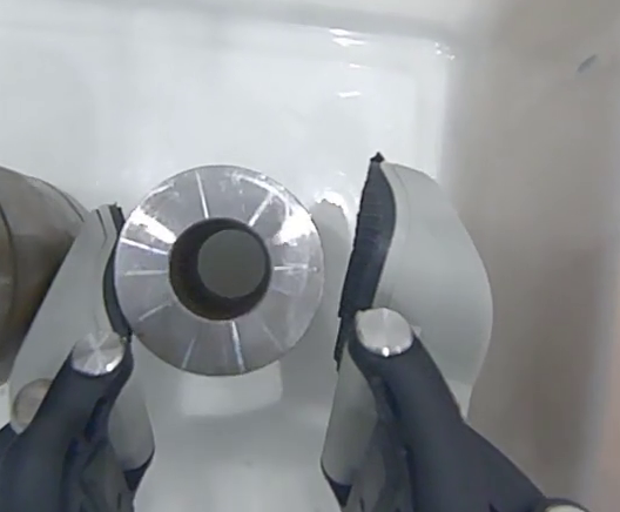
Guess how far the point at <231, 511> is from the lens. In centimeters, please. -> 15.4 cm.
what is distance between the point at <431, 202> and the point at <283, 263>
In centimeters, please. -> 3.2 cm.
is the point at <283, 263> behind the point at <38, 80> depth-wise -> Nope.
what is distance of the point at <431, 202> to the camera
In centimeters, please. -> 10.8 cm.
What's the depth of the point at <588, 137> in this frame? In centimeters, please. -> 10.0 cm.
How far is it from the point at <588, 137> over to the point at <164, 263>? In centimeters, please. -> 7.8 cm.
